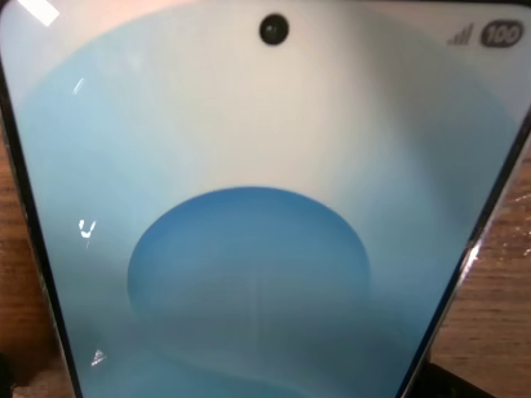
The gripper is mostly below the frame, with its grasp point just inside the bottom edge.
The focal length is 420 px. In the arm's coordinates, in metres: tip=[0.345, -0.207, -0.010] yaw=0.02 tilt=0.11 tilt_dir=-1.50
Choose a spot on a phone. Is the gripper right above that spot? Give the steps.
Phone: pixel (266, 144)
Where the gripper would land: (209, 382)
Gap right in the image ≈ 0.007 m
Gap up in the image ≈ 0.059 m
Image right, in the arm's axes = (cos(yaw), sin(yaw)) = (cos(0.02), sin(0.02)) = (1.000, 0.020)
Image up, in the arm's axes = (-sin(yaw), cos(yaw)) = (-0.020, 1.000)
Move = gap right * image right + gap up * image up = 0.007 * (1.000, 0.020) + 0.059 * (-0.020, 1.000) = (0.006, 0.059) m
New position = tip + move = (0.345, -0.207) + (0.006, 0.059) = (0.351, -0.148) m
Distance to move = sqrt(0.006^2 + 0.059^2) = 0.059 m
Lined up (within 0.02 m)? 0.059 >= 0.02, so no
